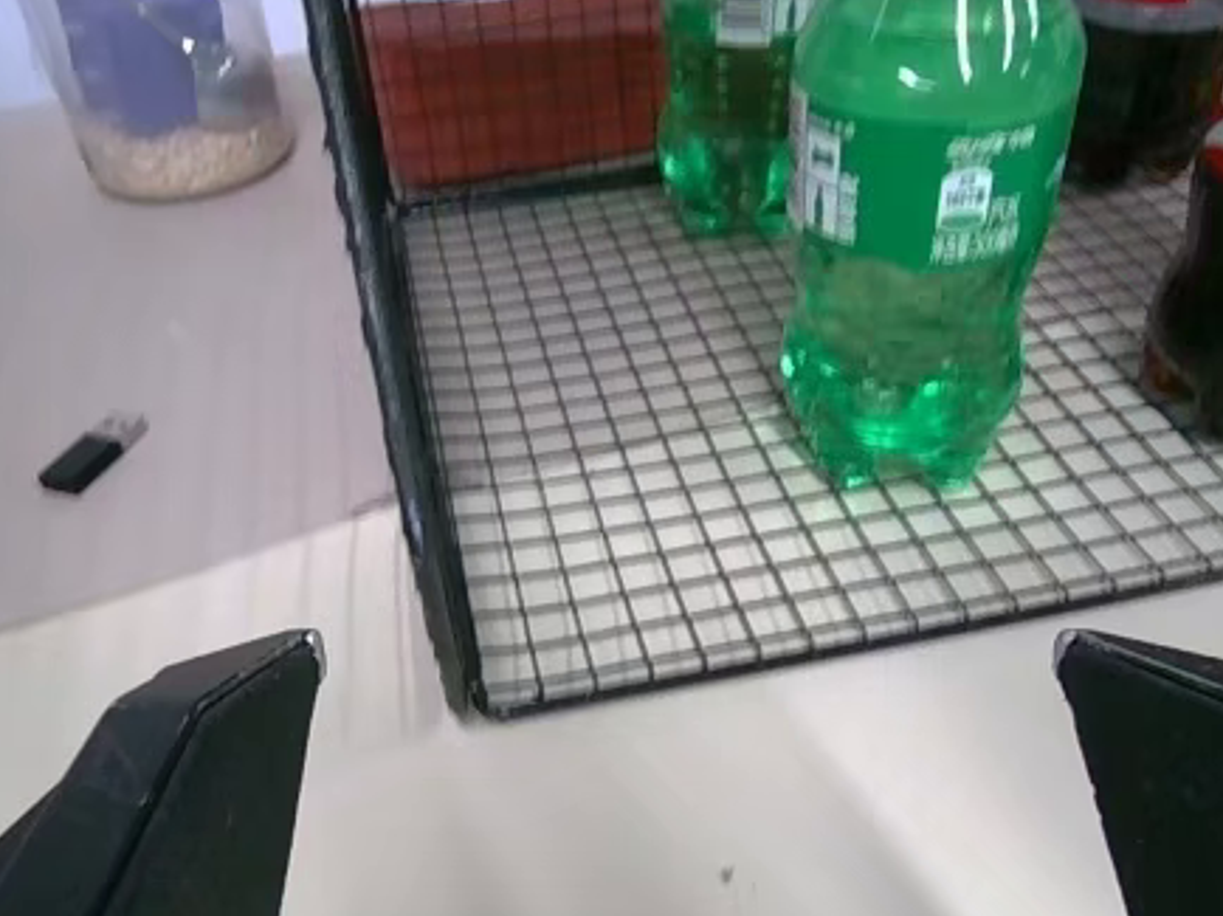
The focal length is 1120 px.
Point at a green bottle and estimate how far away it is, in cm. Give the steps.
Location: (931, 204)
Edge pixels: (791, 204), (1055, 216)
Apparent size = √((1055 - 791)² + (216 - 204)²) = 264 px
Real size ≈ 5.8 cm
Distance from the camera = focal length · real size / apparent size = 1120 · 5.8 / 264 = 24.6 cm
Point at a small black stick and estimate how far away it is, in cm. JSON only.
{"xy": [94, 452], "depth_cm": 31.7}
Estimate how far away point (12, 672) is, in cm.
25.8
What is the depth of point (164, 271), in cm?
39.8
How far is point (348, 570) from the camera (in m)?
0.27
